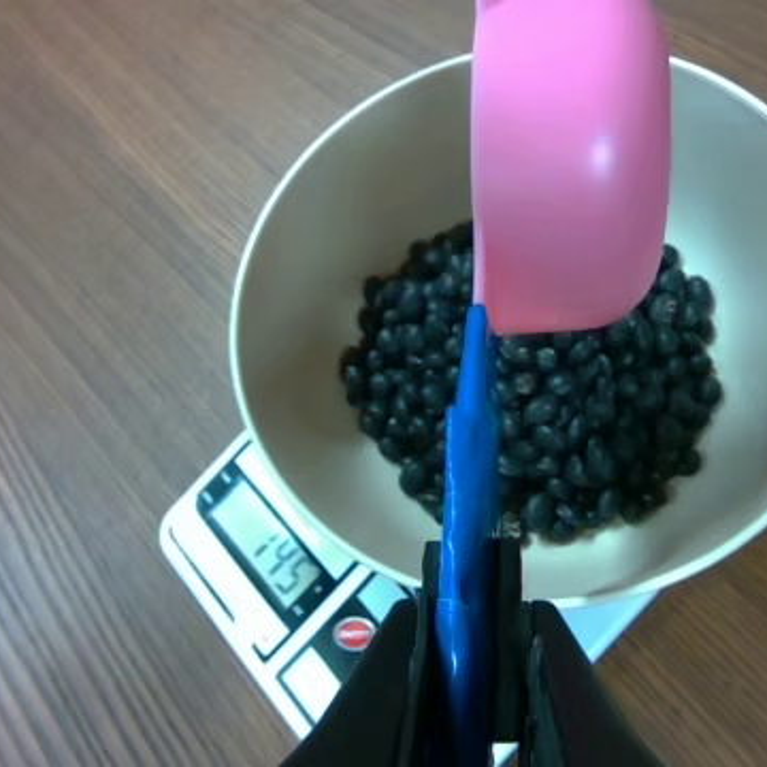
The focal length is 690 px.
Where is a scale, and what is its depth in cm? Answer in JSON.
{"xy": [299, 604], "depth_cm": 24.6}
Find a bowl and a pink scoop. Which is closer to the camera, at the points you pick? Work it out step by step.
Bowl: at (373, 190), depth ≈ 23.2 cm
Pink scoop: at (567, 54), depth ≈ 11.5 cm
Compare the depths: 11.5 < 23.2
Answer: pink scoop
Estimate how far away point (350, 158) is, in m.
0.221
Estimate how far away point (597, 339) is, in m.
0.223
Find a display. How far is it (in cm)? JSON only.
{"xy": [284, 565], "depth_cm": 25.2}
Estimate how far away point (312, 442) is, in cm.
20.3
